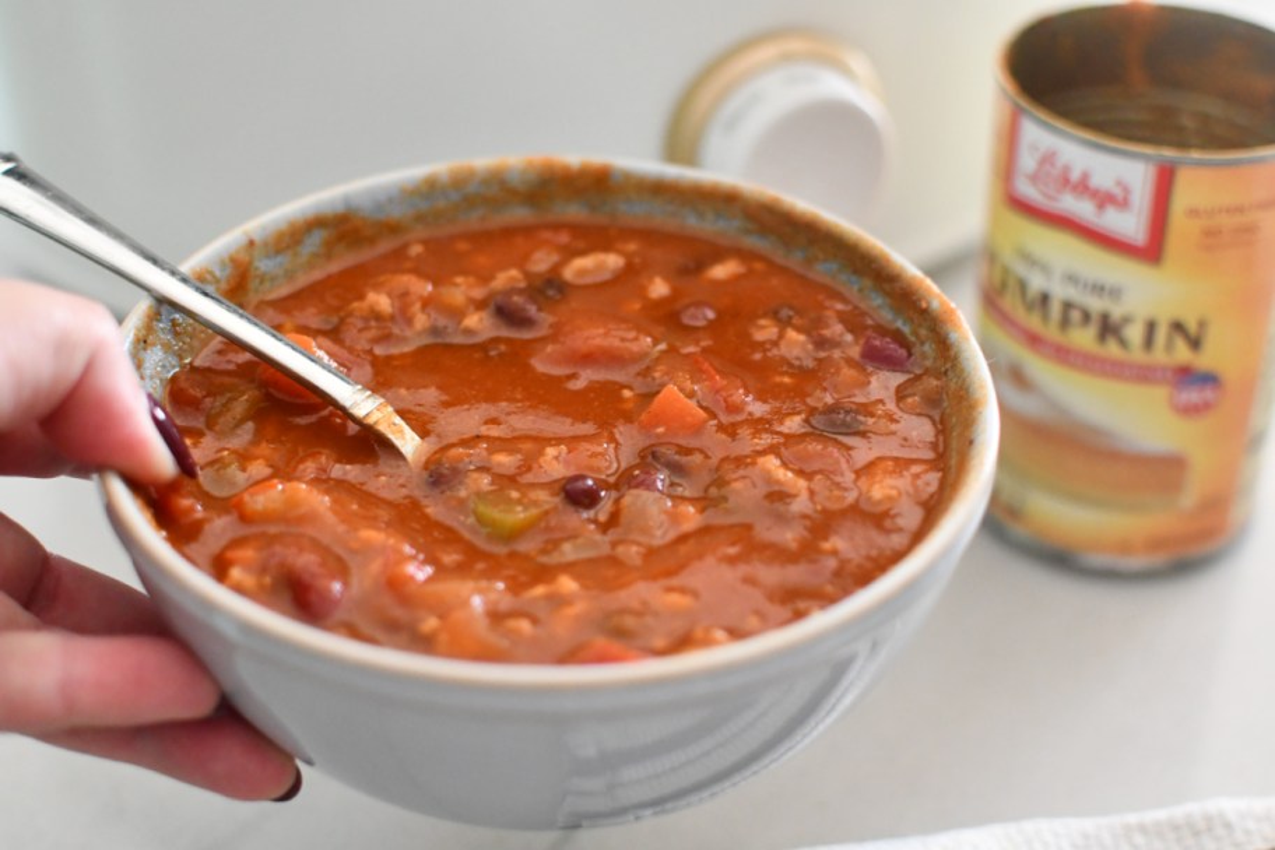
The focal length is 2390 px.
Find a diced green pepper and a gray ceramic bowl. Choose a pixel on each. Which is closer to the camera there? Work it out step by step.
Diced green pepper: pixel (508, 513), depth ~ 42.8 cm
Gray ceramic bowl: pixel (557, 710), depth ~ 38.1 cm
Comparison: 38.1 < 42.8
Closer to the camera: gray ceramic bowl
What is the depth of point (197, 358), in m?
0.469
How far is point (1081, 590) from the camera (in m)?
0.577
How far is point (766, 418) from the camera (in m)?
0.458
